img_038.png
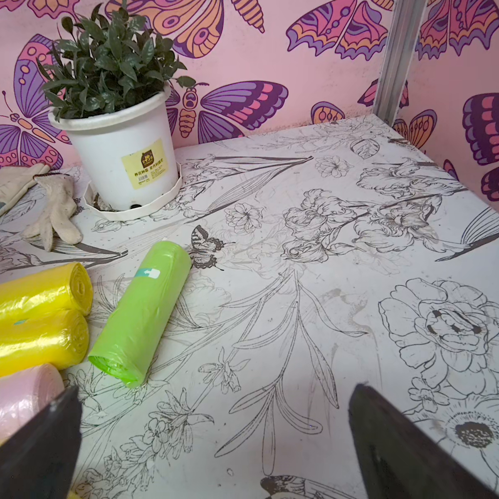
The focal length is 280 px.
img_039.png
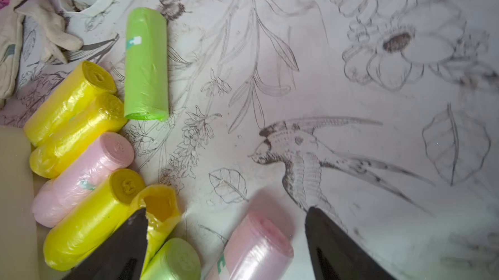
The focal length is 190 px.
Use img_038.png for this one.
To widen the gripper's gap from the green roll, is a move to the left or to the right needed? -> right
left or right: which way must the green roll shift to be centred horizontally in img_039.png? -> right
